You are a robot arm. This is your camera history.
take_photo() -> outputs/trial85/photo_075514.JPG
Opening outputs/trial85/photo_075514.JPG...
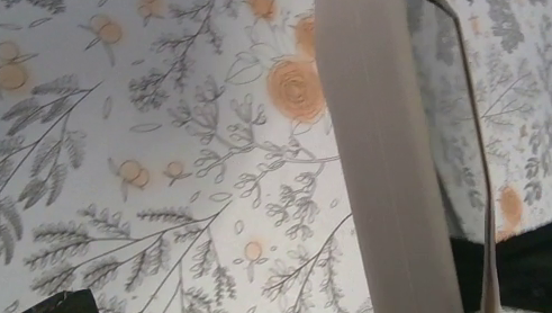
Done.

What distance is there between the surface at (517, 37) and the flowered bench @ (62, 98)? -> Approximately 39.4 centimeters.
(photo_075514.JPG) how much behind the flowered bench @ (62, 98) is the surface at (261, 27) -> Approximately 6.5 centimeters.
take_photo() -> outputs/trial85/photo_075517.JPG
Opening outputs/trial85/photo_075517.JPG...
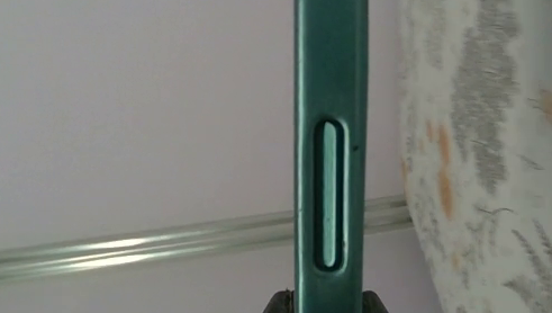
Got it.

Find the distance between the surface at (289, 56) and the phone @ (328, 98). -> Approximately 42.1 centimeters.
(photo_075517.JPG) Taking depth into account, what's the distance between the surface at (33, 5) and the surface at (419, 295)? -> Approximately 46.3 centimeters.
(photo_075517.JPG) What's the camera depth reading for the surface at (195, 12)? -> Approximately 44.4 centimeters.
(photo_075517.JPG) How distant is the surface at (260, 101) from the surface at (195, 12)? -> Approximately 11.2 centimeters.
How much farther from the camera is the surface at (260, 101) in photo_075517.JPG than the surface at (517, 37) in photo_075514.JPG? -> 7.3 centimeters.
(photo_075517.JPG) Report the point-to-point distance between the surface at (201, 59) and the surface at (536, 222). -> Approximately 34.5 centimeters.
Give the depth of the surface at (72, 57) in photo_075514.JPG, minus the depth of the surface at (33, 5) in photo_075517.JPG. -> -21.7 centimeters.
